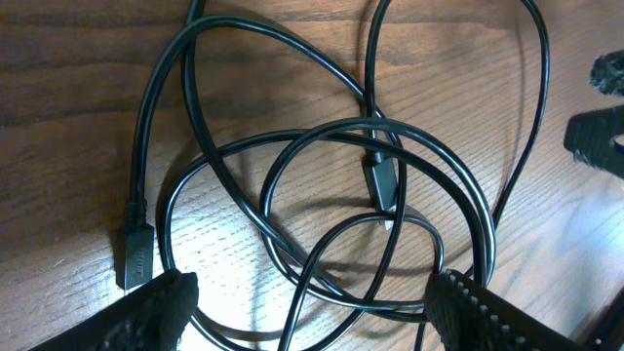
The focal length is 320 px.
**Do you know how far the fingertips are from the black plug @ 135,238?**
About 6.3 cm.

